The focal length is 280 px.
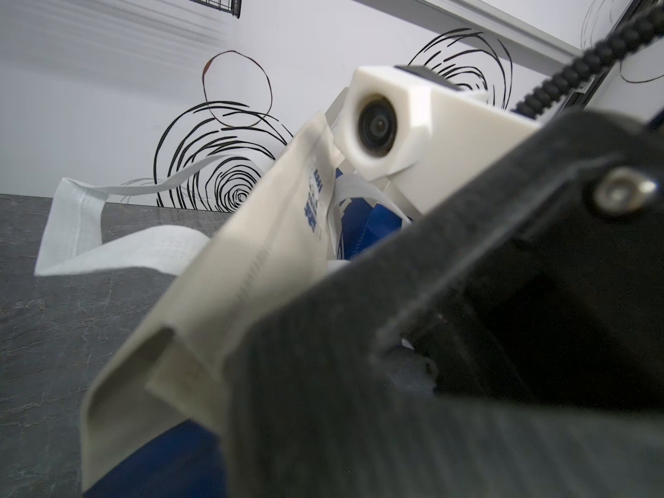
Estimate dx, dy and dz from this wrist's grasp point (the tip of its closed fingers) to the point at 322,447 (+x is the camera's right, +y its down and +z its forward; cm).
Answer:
(0.5, -3.4, -6.8)

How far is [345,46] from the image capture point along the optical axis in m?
0.511

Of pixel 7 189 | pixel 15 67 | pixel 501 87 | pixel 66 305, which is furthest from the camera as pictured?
pixel 501 87

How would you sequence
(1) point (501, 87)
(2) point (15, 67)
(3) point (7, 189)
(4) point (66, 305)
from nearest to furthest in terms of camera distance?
(4) point (66, 305) → (2) point (15, 67) → (3) point (7, 189) → (1) point (501, 87)

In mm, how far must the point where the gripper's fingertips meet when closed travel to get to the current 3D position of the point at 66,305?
372

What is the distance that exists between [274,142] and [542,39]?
563 mm

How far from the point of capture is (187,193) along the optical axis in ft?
1.798

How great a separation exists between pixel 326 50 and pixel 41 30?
42.1cm

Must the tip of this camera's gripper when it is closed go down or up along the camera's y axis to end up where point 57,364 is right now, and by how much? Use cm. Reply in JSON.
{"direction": "down", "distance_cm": 5.6}

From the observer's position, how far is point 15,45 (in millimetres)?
365

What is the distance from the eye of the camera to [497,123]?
0.094 metres

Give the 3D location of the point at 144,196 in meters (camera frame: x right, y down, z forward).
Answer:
(-0.365, -0.095, 0.520)

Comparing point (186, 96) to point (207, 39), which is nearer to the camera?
point (207, 39)

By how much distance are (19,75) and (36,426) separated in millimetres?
462

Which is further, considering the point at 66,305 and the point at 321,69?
the point at 321,69

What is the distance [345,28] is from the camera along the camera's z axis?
49.5 cm

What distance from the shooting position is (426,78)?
0.357 ft

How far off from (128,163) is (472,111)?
0.581m

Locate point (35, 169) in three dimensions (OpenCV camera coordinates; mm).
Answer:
(-500, -125, 439)

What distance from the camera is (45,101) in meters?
0.405

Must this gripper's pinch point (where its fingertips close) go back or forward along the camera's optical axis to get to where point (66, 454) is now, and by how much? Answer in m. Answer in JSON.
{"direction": "forward", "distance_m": 0.117}

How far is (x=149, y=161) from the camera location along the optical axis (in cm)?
49.8

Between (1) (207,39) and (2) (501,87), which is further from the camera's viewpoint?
(2) (501,87)

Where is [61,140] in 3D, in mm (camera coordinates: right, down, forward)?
(-448, -168, 435)

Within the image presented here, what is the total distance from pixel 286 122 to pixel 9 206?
1.527 feet

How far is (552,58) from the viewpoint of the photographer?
0.617 metres
